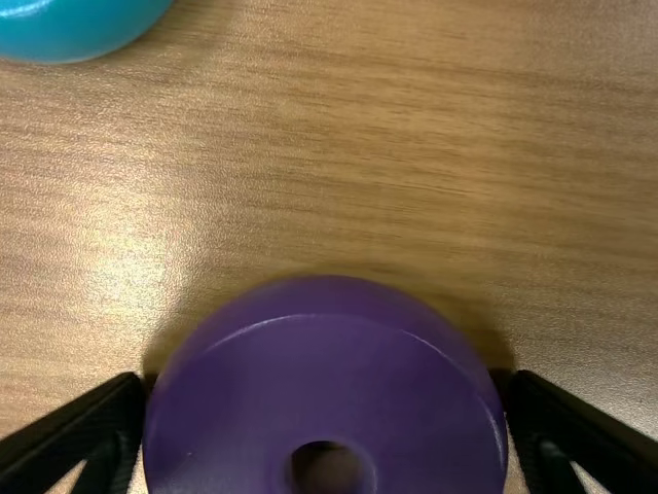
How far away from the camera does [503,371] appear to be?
9.6 centimetres

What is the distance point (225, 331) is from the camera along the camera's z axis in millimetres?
74

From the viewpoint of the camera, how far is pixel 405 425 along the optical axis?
0.075 m

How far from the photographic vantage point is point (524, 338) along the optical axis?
0.094 metres

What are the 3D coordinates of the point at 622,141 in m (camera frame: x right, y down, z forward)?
(0.064, -0.023, 0.084)

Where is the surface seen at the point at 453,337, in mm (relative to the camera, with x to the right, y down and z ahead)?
(26, 18, 79)

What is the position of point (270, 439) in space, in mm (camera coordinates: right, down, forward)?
(-10, 36, 76)

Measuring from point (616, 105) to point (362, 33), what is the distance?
0.180 ft

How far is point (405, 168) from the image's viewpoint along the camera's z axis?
0.283 ft

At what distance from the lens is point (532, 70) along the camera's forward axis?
0.266 ft

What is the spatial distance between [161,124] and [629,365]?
4.81 inches

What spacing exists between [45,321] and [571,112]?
0.424ft

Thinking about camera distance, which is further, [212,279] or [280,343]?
[212,279]

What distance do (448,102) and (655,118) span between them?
0.142 ft

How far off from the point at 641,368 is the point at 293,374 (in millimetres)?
85

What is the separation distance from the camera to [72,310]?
0.096 meters

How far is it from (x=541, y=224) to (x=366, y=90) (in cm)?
4.9

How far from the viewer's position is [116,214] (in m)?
0.090

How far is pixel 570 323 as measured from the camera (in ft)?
0.306
